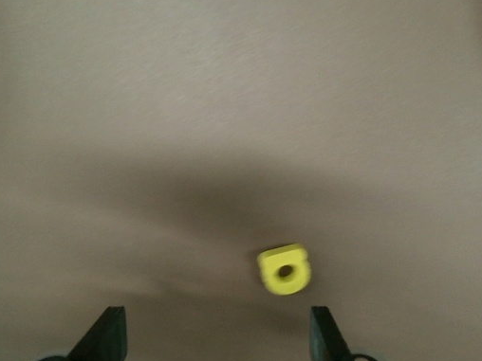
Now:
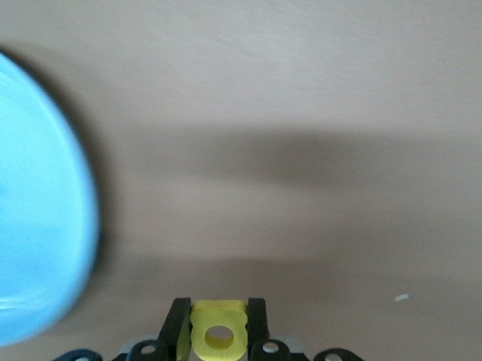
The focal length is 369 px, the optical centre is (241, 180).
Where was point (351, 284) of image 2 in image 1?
[222, 239]
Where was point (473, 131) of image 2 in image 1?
[369, 89]
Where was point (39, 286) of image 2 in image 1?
out of view
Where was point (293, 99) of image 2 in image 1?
[191, 12]
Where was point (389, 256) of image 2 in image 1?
[267, 212]
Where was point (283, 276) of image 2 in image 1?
[147, 218]
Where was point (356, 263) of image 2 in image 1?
[231, 215]
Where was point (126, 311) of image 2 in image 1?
out of view
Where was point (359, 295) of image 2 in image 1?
[229, 252]
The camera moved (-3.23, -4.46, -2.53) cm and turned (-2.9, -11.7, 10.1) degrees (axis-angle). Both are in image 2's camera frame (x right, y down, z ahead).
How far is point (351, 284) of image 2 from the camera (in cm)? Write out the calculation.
Match in image 1: (222, 239)
Lens distortion: small
Without the rotation = (222, 239) rotated by (2.9, 11.7, -10.1) degrees = (306, 216)
Parallax in y = 216 - 284 = -68 px
Pixels from centre = 216 - 180 = 36 px
Depth = (focal length * move down - pixels from centre * move ahead) / parallax = (369 * (-4.46) - 36 * (-2.53)) / (-68) = (-1645.74 - (-91.08)) / (-68) = -1554.66 / (-68) = 22.9 cm
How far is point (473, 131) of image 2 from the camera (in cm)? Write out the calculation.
Match in image 1: (369, 89)
Lens distortion: small
Without the rotation = (369, 89) rotated by (2.9, 11.7, -10.1) degrees = (441, 28)
Parallax in y = 28 - 131 = -103 px
Pixels from centre = 28 - 180 = -152 px
Depth = (focal length * move down - pixels from centre * move ahead) / parallax = (369 * (-4.46) - (-152) * (-2.53)) / (-103) = (-1645.74 - 384.56) / (-103) = -2030.3 / (-103) = 19.7 cm
